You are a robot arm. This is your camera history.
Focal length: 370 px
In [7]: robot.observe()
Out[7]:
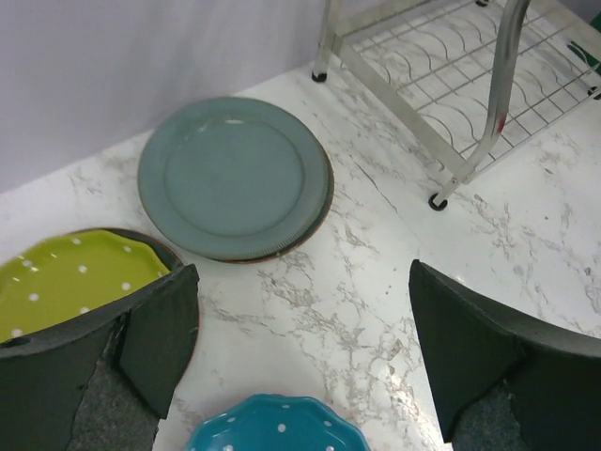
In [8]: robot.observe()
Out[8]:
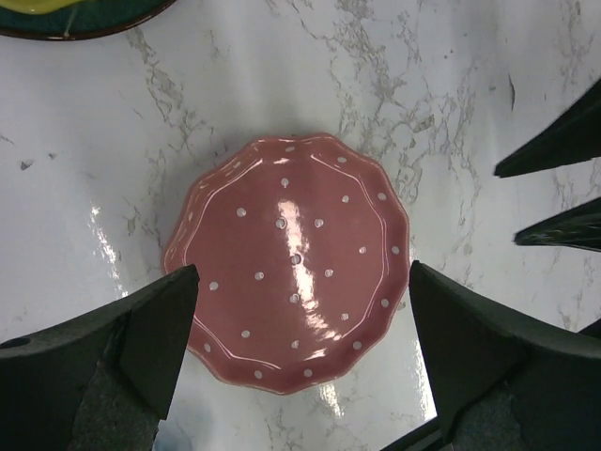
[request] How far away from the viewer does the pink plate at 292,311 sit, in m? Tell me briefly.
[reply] Somewhere near 0.29 m.
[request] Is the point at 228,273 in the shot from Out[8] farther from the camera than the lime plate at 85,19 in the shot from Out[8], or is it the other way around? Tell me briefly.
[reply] Looks like the point at 228,273 in the shot from Out[8].
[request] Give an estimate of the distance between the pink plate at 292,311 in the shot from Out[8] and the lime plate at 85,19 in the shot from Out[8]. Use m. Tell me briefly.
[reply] Roughly 0.23 m.
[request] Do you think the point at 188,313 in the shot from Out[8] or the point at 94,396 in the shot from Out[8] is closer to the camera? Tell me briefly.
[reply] The point at 94,396 in the shot from Out[8], by the look of it.
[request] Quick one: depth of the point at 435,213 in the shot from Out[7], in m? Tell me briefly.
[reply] 0.48 m or so.
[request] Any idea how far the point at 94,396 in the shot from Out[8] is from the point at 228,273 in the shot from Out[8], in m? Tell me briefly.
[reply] My estimate is 0.19 m.
